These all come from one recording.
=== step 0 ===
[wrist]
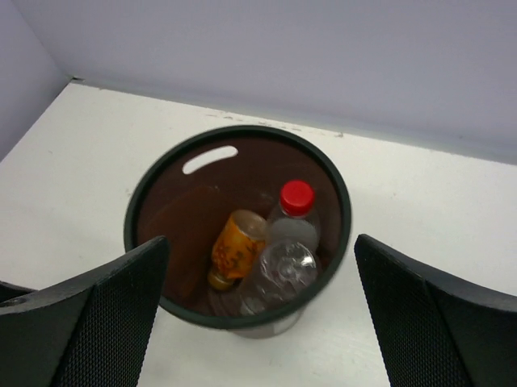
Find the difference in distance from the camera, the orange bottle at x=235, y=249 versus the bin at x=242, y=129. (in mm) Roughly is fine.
Seen from the camera, the orange bottle at x=235, y=249 lies further off than the bin at x=242, y=129 by about 79 millimetres.
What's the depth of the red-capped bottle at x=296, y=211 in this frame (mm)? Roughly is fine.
From the lens, the red-capped bottle at x=296, y=211 is about 293 millimetres away.
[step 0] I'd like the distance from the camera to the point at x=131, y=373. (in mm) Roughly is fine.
The camera is separated from the point at x=131, y=373 by 108 millimetres.
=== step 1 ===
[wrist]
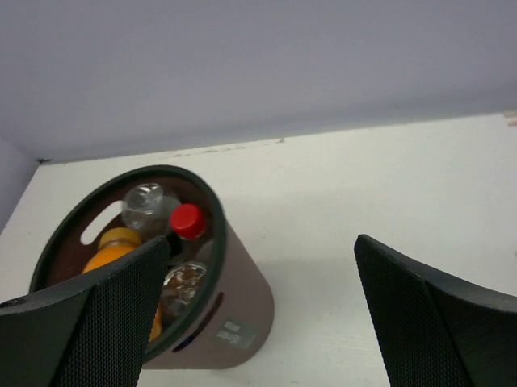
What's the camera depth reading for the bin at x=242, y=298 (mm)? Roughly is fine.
The z-distance from the camera to the bin at x=242, y=298 is 323 millimetres.
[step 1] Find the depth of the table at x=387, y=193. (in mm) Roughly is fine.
The table at x=387, y=193 lies at roughly 510 millimetres from the camera.
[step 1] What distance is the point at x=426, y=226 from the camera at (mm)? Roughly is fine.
Looking through the camera, the point at x=426, y=226 is about 466 millimetres away.
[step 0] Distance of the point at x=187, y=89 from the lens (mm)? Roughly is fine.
The estimated depth of the point at x=187, y=89 from the camera is 697 millimetres.
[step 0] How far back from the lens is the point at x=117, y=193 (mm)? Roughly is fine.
The camera sees the point at x=117, y=193 at a depth of 585 millimetres.
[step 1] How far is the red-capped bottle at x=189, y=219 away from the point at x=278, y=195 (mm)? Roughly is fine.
A straight line from the red-capped bottle at x=189, y=219 to the point at x=278, y=195 would be 283 millimetres long.
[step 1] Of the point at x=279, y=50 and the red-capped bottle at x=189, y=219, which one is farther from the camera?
When the red-capped bottle at x=189, y=219 and the point at x=279, y=50 are compared by camera distance, the farther is the point at x=279, y=50.
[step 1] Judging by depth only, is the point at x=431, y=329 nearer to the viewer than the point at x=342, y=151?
Yes
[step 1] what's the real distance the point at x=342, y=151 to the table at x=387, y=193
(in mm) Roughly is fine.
As the crow flies, the point at x=342, y=151 to the table at x=387, y=193 is 118 millimetres.
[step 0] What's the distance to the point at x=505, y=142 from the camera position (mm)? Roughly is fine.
From the lens, the point at x=505, y=142 is about 565 millimetres away.
